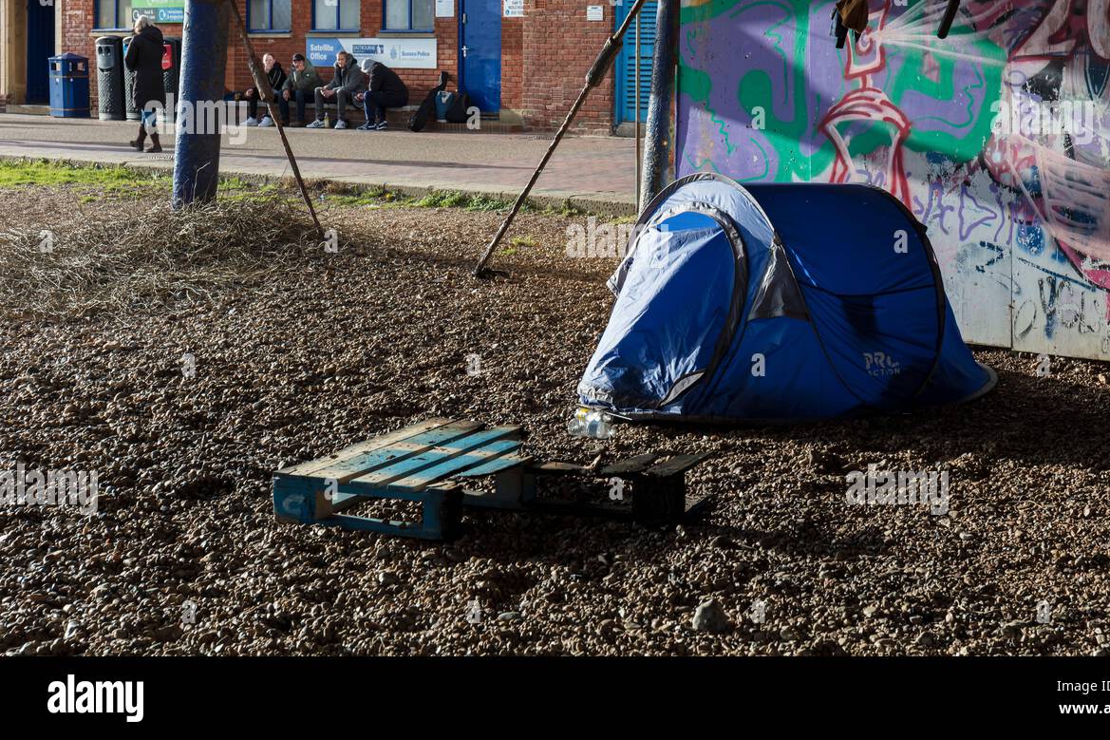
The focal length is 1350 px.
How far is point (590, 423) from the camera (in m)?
6.535
